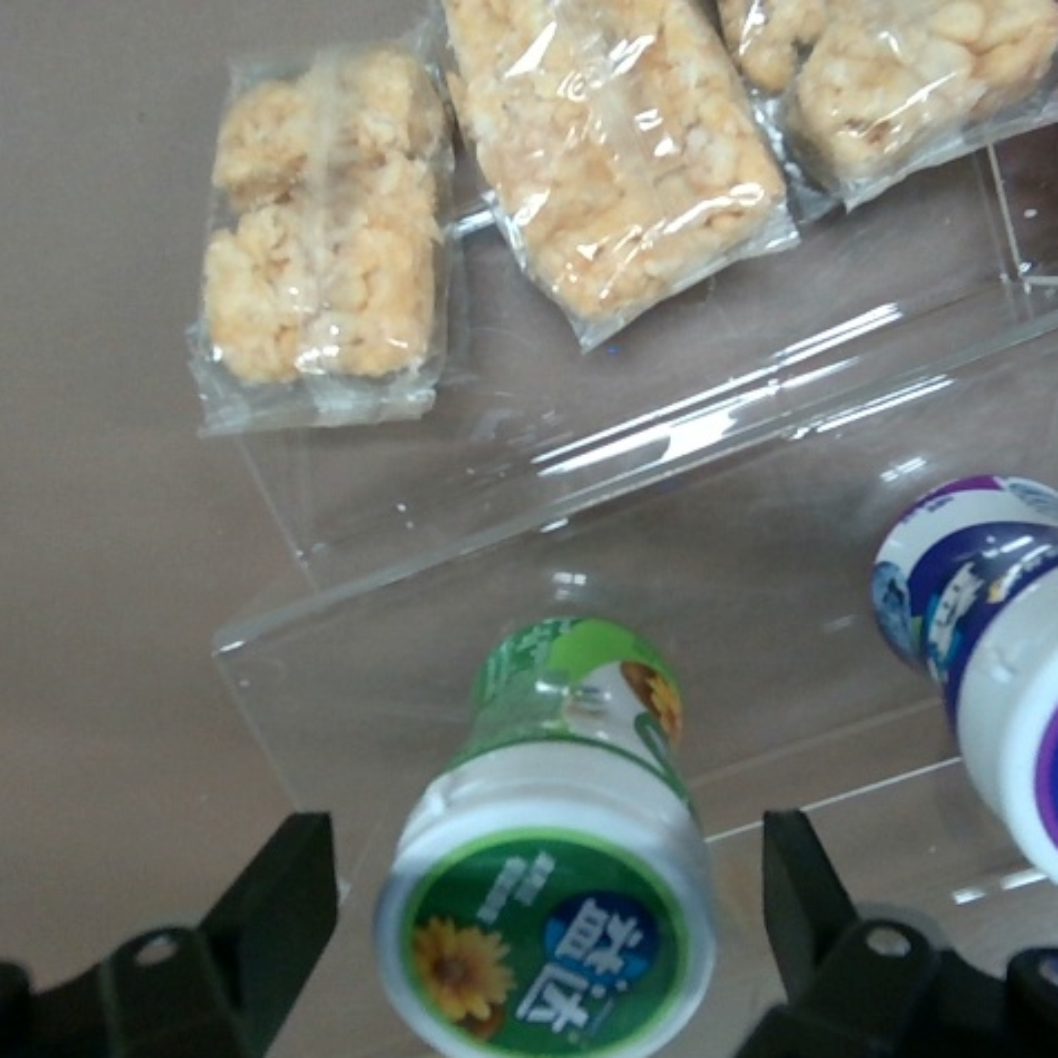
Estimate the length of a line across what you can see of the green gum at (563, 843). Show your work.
Physical span ≈ 4.9 cm
Endpoints: (397, 843), (702, 843)
Span in pixels = 702 - 397 = 305 px
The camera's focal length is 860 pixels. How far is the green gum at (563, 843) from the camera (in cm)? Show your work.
Distance from the camera = focal length × physical span / span in pixels = 860 × 4.9 / 305 = 13.8 cm
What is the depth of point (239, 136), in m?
0.237
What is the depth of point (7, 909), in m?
0.341
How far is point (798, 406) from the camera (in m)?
0.278
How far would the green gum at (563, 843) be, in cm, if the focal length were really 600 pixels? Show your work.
Distance from the camera = focal length × physical span / span in pixels = 600 × 4.9 / 305 = 9.6 cm
